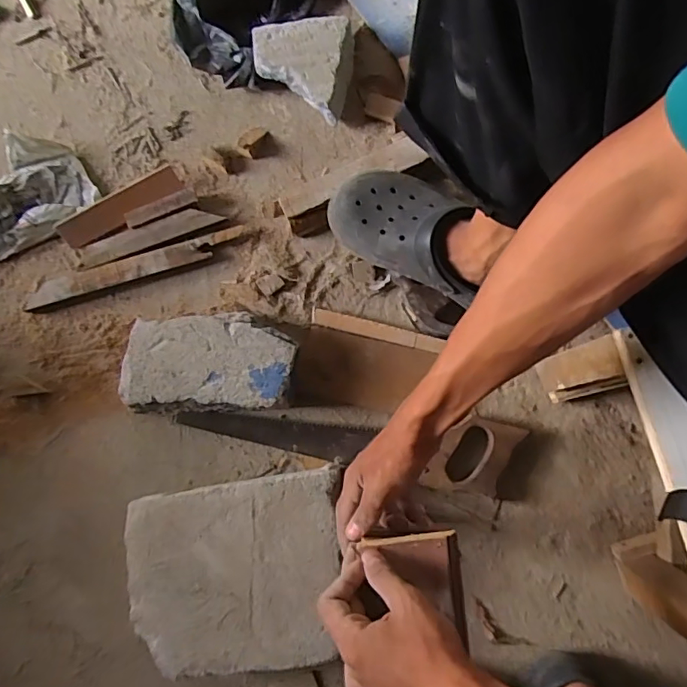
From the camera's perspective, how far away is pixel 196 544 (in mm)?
585

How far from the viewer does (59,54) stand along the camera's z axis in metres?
0.757

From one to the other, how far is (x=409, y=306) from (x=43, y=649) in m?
0.631

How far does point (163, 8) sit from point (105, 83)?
144 mm

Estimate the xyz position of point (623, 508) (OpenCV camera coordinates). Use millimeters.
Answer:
(341, 201, 628)

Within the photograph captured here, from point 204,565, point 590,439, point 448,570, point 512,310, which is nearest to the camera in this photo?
point 512,310

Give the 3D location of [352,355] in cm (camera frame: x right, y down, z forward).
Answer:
(1.2, 1.6, 66.4)

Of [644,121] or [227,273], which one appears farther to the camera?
[227,273]

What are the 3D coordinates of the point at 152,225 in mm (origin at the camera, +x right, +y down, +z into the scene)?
(-254, -157, 687)

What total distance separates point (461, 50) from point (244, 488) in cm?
48.0

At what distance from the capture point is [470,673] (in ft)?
1.088

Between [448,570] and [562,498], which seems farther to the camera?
[562,498]

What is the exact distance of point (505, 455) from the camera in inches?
24.61

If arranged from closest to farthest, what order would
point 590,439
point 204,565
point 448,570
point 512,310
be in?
point 512,310 → point 448,570 → point 204,565 → point 590,439

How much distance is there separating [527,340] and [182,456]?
480mm

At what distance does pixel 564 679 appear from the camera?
1.815 ft

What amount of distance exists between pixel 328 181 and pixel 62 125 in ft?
1.348

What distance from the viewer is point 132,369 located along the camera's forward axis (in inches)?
24.13

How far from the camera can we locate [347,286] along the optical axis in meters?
0.684

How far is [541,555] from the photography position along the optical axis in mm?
622

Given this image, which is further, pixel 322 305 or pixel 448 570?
pixel 322 305

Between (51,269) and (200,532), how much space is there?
41.9 centimetres

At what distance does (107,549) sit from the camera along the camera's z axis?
0.666 m
